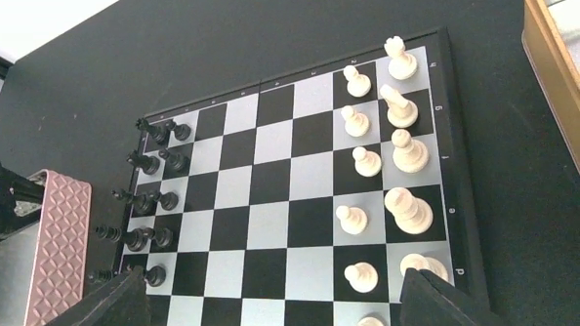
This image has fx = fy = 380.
**Question:** Robot, how far forward along the approach axis is the glossy black pawn at (157, 134) from your fingertips?
**Answer:** ~25.3 centimetres

**Question:** How far away is the small black pawn at (146, 163) from the hand's fingertips?
**Answer:** ~26.3 centimetres

**Question:** the board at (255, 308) less than 35 centimetres from the end effector fingertips
Return a boolean.
**Answer:** True

**Question:** Sideways adjustment for the glossy black pawn at (157, 134)?
**Answer:** Left 10.5 centimetres

